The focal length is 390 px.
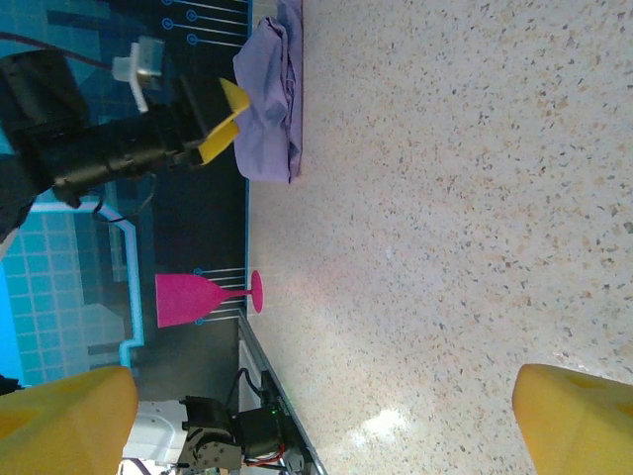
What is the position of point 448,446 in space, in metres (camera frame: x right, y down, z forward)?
(0.084, 0.131, 0.246)

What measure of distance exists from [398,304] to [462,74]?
160mm

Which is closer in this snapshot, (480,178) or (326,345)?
(480,178)

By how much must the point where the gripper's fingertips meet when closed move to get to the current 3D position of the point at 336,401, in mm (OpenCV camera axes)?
(18, 130, 306)

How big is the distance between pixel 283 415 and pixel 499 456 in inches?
15.76

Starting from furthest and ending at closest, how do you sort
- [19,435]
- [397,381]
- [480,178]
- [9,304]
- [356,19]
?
[9,304], [356,19], [397,381], [480,178], [19,435]

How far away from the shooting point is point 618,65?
0.481ft

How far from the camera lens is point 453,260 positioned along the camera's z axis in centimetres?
23.3

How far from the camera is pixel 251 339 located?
736mm

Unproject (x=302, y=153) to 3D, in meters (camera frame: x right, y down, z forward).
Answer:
(-0.018, -0.103, 0.454)

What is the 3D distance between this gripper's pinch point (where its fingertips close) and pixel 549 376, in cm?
4.9

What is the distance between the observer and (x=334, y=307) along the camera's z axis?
1.290 feet

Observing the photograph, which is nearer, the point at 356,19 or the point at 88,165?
the point at 356,19

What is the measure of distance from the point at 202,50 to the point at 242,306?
1.639 feet

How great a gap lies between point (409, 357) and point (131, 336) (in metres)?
0.65

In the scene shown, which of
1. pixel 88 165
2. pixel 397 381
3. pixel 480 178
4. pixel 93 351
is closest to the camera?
pixel 480 178

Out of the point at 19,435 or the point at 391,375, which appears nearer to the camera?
the point at 19,435

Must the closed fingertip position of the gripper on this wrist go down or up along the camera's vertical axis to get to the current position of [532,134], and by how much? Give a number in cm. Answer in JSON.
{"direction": "up", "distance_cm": 8.5}

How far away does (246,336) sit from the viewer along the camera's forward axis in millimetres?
779

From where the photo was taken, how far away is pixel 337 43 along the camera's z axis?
0.36 m

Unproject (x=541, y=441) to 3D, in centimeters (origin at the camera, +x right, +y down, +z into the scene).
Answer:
(4.8, 4.3, 8.3)

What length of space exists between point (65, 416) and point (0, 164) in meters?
0.37

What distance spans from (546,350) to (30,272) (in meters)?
0.77

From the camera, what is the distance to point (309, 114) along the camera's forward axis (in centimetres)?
42.8

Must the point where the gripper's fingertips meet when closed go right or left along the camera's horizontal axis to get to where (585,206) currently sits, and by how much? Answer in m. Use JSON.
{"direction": "right", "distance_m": 0.110}

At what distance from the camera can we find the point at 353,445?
368 mm

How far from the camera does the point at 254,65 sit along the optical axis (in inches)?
20.16
